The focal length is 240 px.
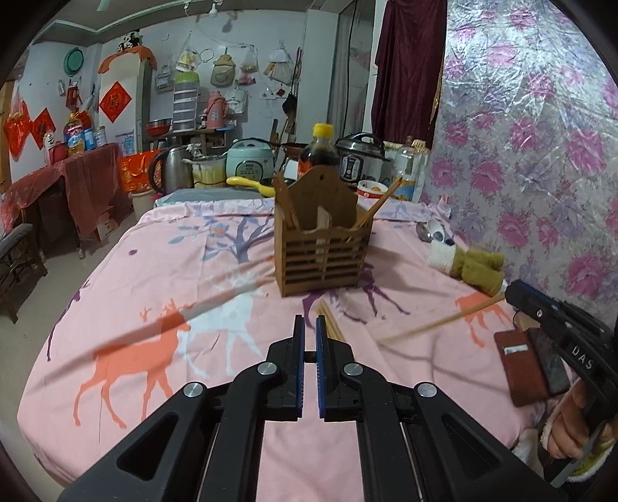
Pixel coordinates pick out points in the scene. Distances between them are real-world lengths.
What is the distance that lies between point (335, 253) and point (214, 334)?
221mm

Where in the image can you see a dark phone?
(550,367)

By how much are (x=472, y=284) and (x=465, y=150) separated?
471 mm

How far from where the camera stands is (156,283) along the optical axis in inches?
14.35

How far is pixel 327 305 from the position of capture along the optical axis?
37.2 centimetres

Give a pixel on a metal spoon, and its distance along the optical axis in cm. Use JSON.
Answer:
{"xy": [423, 230], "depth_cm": 64.0}

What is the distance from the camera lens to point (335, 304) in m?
0.373

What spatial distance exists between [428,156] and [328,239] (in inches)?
27.87

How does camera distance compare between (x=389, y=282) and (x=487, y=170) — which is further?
(x=487, y=170)

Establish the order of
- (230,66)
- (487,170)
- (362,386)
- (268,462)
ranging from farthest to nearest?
(230,66)
(487,170)
(268,462)
(362,386)

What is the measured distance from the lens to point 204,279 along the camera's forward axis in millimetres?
387

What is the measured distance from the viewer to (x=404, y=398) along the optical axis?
0.067 metres

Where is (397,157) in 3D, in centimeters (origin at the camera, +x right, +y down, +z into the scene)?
(36.5, -44.1, 87.7)

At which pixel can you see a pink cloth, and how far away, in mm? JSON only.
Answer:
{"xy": [323, 460], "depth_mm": 176}

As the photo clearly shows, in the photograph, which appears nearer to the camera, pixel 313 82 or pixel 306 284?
pixel 306 284

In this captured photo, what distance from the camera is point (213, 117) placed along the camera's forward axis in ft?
5.612

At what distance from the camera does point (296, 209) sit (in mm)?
370

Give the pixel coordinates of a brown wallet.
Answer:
(520, 367)

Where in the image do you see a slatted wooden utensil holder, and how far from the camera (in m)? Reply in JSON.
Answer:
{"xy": [323, 255], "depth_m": 0.369}

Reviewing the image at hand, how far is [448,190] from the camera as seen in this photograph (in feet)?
2.369

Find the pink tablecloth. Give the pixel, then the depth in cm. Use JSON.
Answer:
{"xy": [162, 270], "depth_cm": 39.7}

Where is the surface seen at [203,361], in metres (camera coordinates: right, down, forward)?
(-0.135, 0.124, 0.260)

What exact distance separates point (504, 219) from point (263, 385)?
0.723 metres
